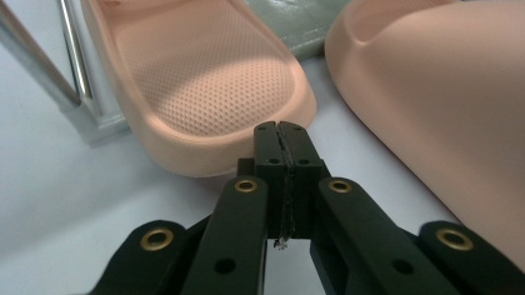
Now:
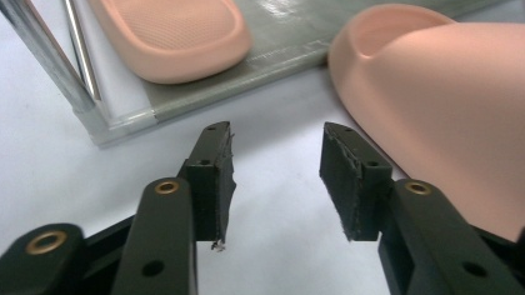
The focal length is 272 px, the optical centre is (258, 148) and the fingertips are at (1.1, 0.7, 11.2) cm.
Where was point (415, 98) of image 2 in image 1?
[412, 83]
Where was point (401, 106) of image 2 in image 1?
[399, 94]
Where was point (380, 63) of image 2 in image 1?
[377, 48]
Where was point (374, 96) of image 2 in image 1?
[371, 85]
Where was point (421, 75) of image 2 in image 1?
[419, 59]
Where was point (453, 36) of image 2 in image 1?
[454, 16]
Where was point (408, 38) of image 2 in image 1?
[405, 20]
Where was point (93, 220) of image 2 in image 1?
[84, 220]
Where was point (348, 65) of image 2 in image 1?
[344, 53]
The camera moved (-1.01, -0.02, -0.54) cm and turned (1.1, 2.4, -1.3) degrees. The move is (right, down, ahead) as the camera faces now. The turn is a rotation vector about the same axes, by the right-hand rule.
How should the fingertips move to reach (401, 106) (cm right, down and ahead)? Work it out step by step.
In image 1: (399, 94)
Lens distortion: small
With the camera's turn undone = (399, 94) rotated by (-1.1, -2.4, 1.3) degrees = (385, 103)
Shift in x = 385 − 401 = -16 px
Pixels from centre = 385 − 258 = 127 px
Depth = (focal length × move right − pixels from centre × move ahead) ÷ shift = (272 × (-1.01) − 127 × (-0.54)) ÷ (-16) = (-274.72 − (-68.58)) ÷ (-16) = -206.14 ÷ (-16) = 12.9 cm
Right of the camera = (x − centre x) × depth ÷ focal length = (401 − 258) × 12.9 ÷ 272 = 6.8 cm
Down from the camera = (y − centre y) × depth ÷ focal length = (106 − 148) × 12.9 ÷ 272 = -2.0 cm
From the fingertips = (right, down, depth) − fingertips = (6.8, -2.0, 12.9) − (1.1, 0.7, 11.2) = (5.7, -2.7, 1.7) cm
Between the fingers? no
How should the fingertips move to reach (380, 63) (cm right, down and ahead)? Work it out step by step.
In image 1: (377, 48)
Lens distortion: small
With the camera's turn undone = (377, 48) rotated by (-1.1, -2.4, 1.3) degrees = (365, 58)
Shift in x = 365 − 380 = -15 px
Pixels from centre = 365 − 258 = 107 px
Depth = (focal length × move right − pixels from centre × move ahead) ÷ shift = (272 × (-1.01) − 107 × (-0.54)) ÷ (-15) = (-274.72 − (-57.78)) ÷ (-15) = -216.94 ÷ (-15) = 14.5 cm
Right of the camera = (x − centre x) × depth ÷ focal length = (380 − 258) × 14.5 ÷ 272 = 6.5 cm
Down from the camera = (y − centre y) × depth ÷ focal length = (63 − 148) × 14.5 ÷ 272 = -4.5 cm
From the fingertips = (right, down, depth) − fingertips = (6.5, -4.5, 14.5) − (1.1, 0.7, 11.2) = (5.4, -5.2, 3.3) cm
Between the fingers? no
